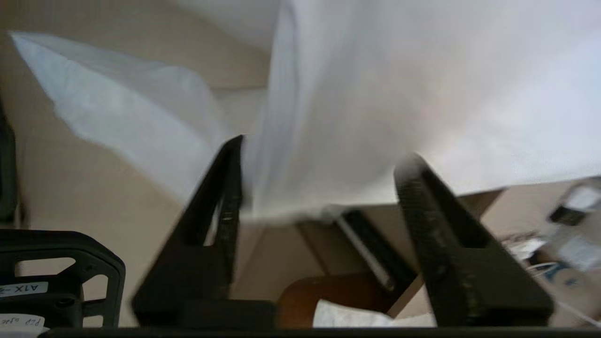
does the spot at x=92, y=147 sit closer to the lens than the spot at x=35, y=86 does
no
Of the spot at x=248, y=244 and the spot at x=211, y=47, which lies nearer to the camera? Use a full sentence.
Weighing the spot at x=248, y=244 against the spot at x=211, y=47 for camera distance, the nearer is the spot at x=211, y=47.
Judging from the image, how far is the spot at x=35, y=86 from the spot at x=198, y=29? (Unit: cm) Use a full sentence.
The real-world distance between the spot at x=35, y=86 and the spot at x=198, y=29 is approximately 31.4 cm.
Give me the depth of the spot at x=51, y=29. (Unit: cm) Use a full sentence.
The distance from the camera to the spot at x=51, y=29 comes out to 50.5 cm.
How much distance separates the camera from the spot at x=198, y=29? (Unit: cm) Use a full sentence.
From the viewpoint of this photo, the spot at x=198, y=29 is 59.3 cm away.
